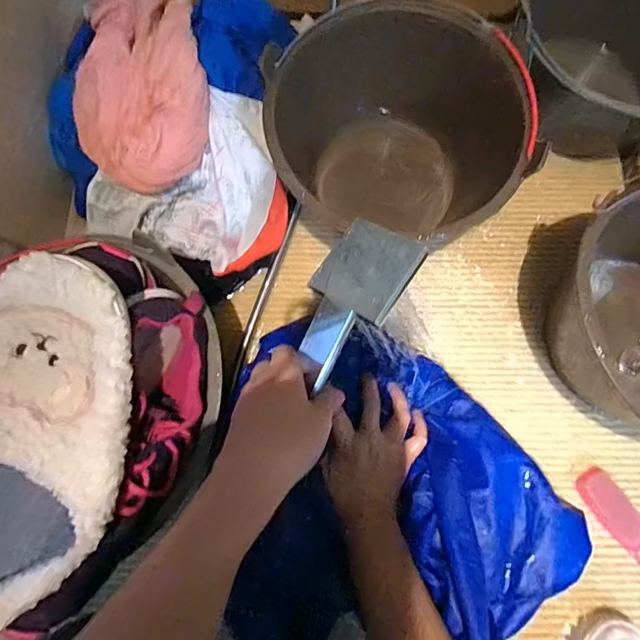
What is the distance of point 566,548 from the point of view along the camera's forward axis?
49.9 cm

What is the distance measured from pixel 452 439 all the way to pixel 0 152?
1.983 ft

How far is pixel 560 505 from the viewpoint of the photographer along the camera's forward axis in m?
0.504

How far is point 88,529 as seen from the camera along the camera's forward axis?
345 mm

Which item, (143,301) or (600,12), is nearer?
(143,301)

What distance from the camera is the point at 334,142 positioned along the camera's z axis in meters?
0.576

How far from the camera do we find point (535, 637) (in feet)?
1.858

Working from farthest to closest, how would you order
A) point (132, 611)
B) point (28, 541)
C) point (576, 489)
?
point (576, 489), point (28, 541), point (132, 611)

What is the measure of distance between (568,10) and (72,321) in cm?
68.8

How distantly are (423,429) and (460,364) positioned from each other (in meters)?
0.106

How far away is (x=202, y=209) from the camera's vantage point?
542 mm

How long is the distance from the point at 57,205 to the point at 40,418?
37.6 centimetres

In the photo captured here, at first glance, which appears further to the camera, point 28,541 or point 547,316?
point 547,316

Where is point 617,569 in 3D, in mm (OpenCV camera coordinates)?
(334, 269, 544)

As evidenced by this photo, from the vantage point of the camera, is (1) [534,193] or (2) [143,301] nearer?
(2) [143,301]

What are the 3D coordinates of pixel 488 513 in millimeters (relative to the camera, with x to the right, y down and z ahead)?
(173, 190, 496)

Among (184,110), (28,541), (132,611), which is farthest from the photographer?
(184,110)

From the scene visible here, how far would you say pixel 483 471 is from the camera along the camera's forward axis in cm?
50.5

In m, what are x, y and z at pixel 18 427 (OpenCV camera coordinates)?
(-0.210, 0.069, 0.349)

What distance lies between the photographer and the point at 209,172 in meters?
0.527

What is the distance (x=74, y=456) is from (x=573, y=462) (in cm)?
52.4

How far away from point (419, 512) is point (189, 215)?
41.0cm

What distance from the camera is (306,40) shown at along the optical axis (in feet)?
1.484
